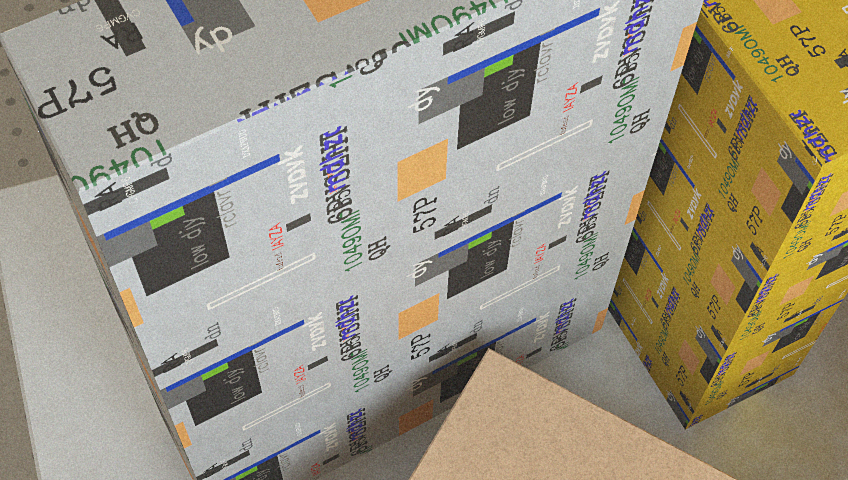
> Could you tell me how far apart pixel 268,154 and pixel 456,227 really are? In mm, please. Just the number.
116
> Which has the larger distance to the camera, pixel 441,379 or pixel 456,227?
pixel 441,379
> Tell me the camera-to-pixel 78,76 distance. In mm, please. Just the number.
353
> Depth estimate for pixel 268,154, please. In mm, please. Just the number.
368
